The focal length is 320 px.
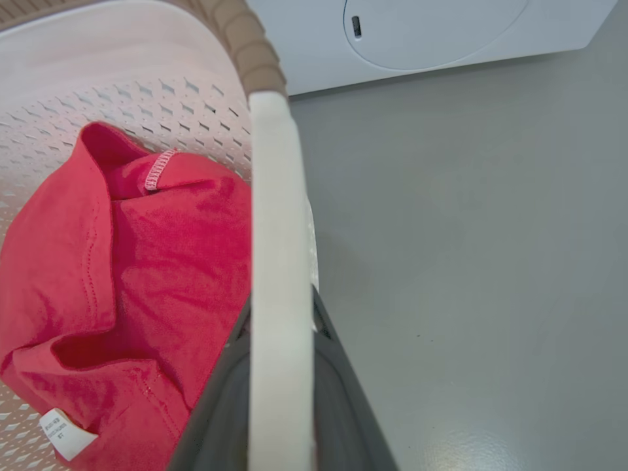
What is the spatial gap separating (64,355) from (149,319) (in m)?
0.04

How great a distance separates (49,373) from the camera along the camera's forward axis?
0.442 feet

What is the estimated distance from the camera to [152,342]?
15.3cm

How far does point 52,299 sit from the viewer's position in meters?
0.14

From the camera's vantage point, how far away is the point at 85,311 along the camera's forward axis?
142mm

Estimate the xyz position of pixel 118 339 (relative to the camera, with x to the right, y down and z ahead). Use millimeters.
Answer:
(-99, 53, 150)

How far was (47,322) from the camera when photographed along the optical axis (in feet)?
0.46

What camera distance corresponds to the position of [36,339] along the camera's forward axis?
0.14 metres

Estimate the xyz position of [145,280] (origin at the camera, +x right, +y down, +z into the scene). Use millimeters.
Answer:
(-85, 23, 152)

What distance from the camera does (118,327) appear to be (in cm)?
15.0

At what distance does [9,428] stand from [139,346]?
0.13 m

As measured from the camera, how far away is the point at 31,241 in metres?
0.15
